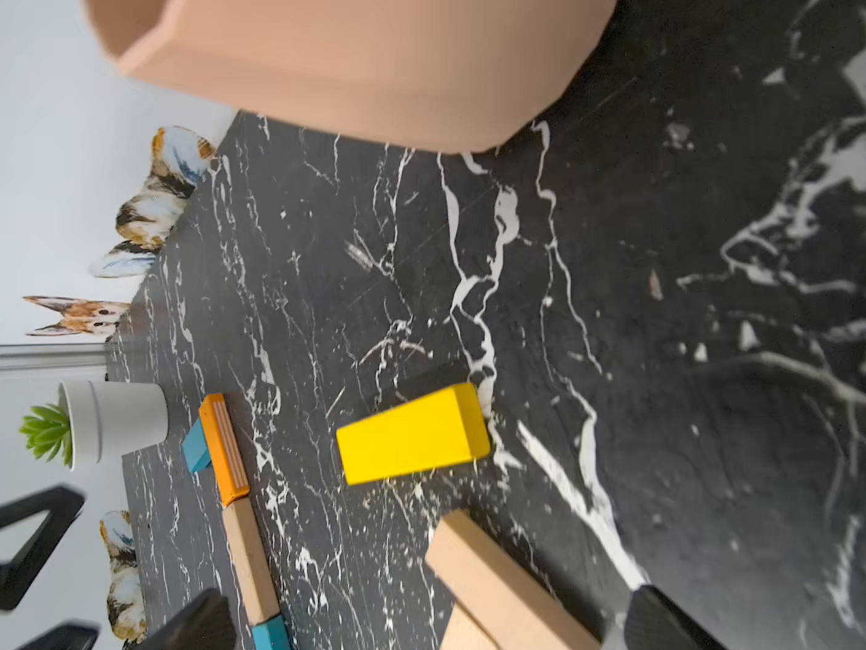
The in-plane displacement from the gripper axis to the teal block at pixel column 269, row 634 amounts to 125 mm left and 221 mm down.
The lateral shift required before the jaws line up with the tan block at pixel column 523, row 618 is 35 mm right.
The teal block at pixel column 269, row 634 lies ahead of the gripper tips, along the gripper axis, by 136 mm.
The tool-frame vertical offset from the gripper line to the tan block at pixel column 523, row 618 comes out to 64 mm down.
